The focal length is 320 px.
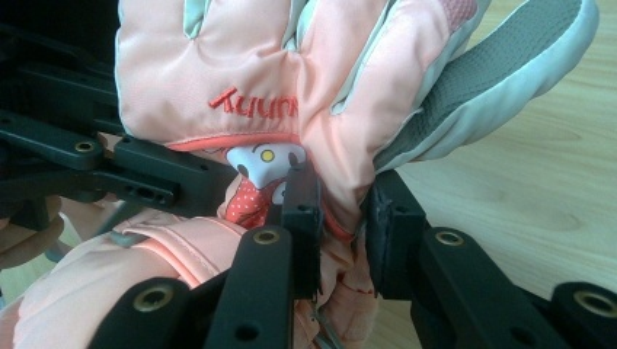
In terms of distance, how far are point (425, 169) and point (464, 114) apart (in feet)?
0.585

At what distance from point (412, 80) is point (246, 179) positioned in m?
0.054

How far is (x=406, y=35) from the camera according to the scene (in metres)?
0.075

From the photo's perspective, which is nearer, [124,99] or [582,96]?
[124,99]

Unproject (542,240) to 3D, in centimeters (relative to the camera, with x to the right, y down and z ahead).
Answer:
(14.5, 4.1, 19.4)

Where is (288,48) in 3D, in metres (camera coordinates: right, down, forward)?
(-0.005, -0.034, 0.086)

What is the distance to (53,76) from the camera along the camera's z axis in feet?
0.408

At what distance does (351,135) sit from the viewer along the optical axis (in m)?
0.085

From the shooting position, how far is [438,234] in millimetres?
70

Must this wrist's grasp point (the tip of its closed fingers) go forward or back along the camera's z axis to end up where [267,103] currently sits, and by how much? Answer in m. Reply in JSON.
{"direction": "back", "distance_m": 0.022}

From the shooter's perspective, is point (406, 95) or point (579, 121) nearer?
point (406, 95)

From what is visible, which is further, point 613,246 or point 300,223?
point 613,246

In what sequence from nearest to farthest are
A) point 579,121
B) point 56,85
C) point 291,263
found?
point 291,263 → point 56,85 → point 579,121

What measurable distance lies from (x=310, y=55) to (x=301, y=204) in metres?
0.040

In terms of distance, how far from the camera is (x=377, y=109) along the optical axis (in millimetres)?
80

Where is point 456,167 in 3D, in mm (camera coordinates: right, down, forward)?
(113, -5, 241)

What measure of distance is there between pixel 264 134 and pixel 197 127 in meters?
0.019

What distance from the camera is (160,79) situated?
0.087 meters

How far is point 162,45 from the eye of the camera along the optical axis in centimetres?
8.5

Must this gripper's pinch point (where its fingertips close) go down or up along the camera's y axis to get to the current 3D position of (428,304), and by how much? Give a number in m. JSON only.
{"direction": "down", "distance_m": 0.022}

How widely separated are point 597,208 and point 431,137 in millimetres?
181

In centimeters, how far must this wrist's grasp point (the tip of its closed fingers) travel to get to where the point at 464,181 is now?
16.1

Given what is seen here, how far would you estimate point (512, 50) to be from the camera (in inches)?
3.08

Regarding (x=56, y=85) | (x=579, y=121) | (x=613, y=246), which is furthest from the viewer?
(x=579, y=121)

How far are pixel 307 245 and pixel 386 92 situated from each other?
0.137 feet

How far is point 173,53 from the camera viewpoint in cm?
8.5

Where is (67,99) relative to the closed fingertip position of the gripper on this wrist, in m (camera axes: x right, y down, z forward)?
(-0.107, -0.037, 0.016)
